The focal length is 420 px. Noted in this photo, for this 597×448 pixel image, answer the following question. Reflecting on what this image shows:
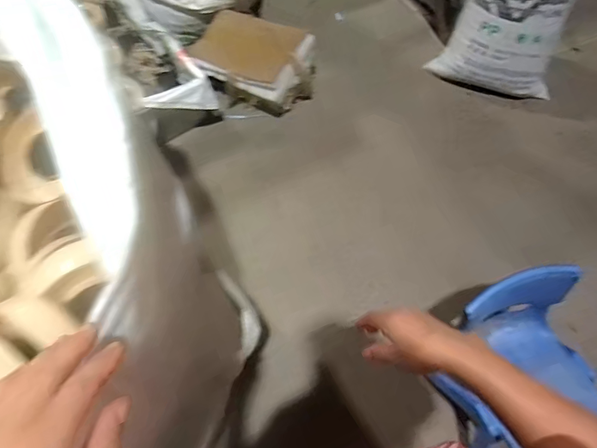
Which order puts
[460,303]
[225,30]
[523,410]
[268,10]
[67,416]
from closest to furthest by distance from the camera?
1. [67,416]
2. [523,410]
3. [460,303]
4. [225,30]
5. [268,10]

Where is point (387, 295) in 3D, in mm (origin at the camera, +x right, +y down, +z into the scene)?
(294, 227, 1429)

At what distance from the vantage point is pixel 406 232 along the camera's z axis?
1.520 metres

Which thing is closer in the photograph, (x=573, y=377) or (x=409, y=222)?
(x=573, y=377)

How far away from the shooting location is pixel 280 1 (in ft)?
6.484

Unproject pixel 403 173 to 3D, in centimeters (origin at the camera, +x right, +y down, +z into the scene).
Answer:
(40.6, -20.2, 162.7)

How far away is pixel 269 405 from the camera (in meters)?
1.268

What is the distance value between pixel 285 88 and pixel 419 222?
0.673 m

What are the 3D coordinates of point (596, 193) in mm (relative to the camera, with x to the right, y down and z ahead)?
(1023, -109, 1450)

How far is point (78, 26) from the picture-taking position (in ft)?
1.973

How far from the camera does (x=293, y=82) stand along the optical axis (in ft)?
4.792

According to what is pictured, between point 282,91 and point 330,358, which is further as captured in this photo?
point 282,91

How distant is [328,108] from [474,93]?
1.944ft

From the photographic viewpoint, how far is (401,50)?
1634mm

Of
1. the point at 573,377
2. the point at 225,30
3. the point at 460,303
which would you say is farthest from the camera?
the point at 225,30

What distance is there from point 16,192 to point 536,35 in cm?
159.1

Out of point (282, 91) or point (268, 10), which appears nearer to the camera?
point (282, 91)

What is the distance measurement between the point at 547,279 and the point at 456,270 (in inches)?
17.78

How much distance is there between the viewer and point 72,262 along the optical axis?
0.590 meters

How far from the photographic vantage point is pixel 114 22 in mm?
1601

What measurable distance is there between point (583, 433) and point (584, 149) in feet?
4.462

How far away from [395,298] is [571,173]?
2.486 ft

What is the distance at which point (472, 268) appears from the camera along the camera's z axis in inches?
55.23
